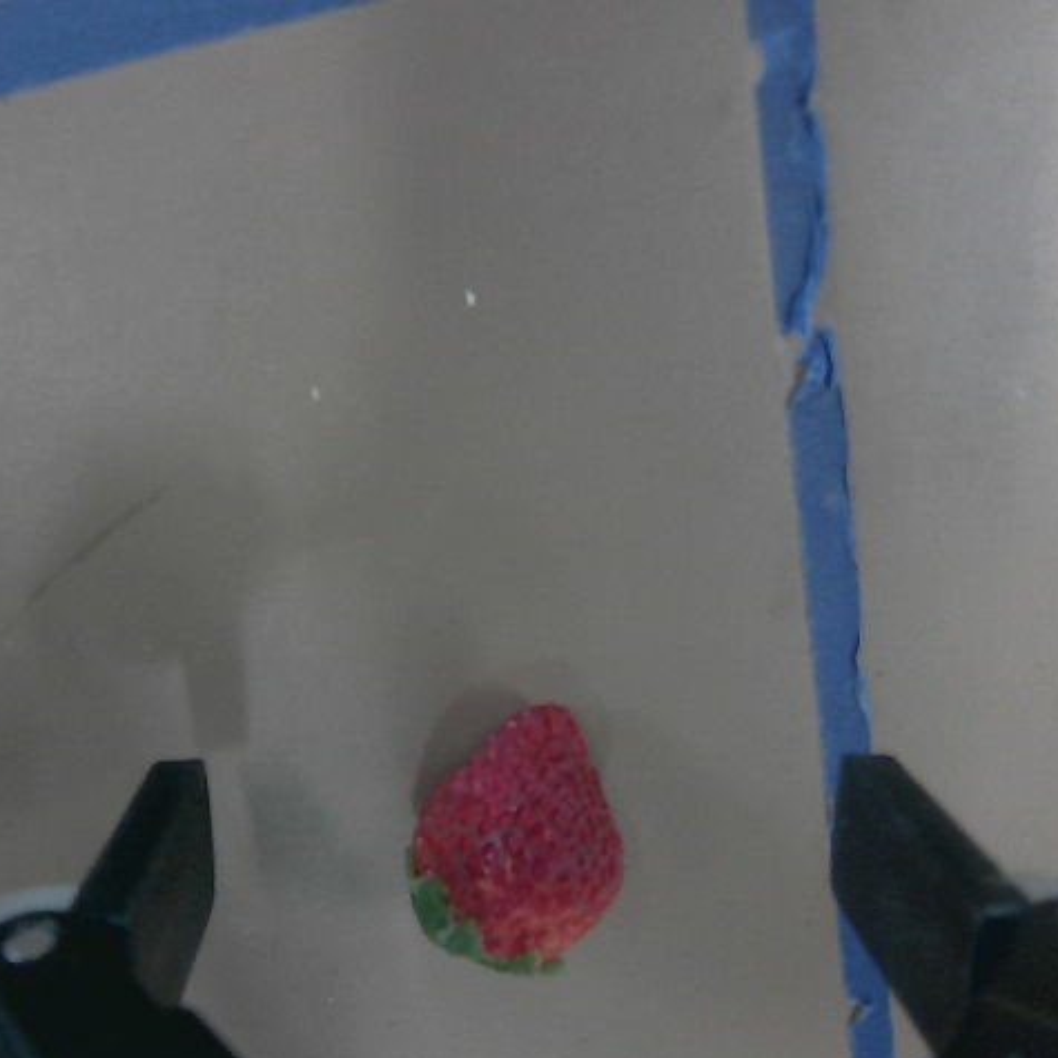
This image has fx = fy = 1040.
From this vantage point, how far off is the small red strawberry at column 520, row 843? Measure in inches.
Its depth is about 6.0 in.
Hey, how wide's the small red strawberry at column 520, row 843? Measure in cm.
Around 3.6 cm, I'd say.
